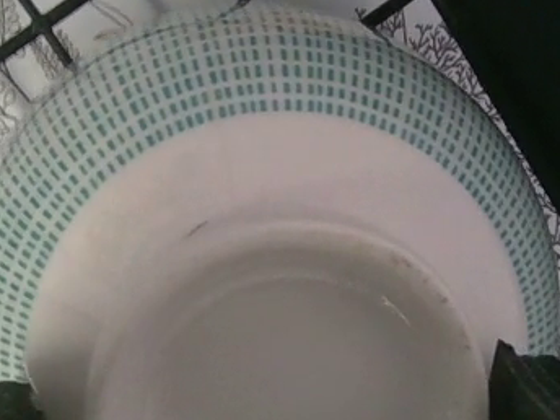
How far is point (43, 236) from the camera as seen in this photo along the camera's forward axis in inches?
3.71

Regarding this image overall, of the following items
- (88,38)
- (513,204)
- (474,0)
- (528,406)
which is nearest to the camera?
(528,406)

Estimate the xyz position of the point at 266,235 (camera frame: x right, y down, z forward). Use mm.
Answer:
(-2, 3, 86)

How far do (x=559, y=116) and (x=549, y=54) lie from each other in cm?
1.5

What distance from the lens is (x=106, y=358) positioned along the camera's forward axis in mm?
87

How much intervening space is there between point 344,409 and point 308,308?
1.4 cm

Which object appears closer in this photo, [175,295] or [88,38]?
[175,295]

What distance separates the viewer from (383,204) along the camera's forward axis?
0.09 metres

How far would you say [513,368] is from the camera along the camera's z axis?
0.09 metres

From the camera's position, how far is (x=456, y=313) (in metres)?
0.09

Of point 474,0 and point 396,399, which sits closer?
point 396,399

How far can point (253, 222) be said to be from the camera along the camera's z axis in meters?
0.09

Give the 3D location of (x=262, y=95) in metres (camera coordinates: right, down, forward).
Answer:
(-0.002, -0.015, 0.092)

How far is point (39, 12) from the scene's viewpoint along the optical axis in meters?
0.15

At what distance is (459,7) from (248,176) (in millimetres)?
71

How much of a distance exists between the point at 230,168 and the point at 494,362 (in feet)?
0.14

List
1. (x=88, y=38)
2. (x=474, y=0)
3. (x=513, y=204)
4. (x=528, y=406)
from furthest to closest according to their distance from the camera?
1. (x=88, y=38)
2. (x=474, y=0)
3. (x=513, y=204)
4. (x=528, y=406)

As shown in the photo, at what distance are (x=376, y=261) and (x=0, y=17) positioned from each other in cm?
11.1

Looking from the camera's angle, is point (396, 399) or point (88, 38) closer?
point (396, 399)

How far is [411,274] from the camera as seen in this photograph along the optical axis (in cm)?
8.9

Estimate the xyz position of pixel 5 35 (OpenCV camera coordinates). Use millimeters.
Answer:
(-62, -40, 153)

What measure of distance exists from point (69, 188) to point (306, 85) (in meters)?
0.04

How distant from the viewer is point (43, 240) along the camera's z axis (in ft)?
0.31
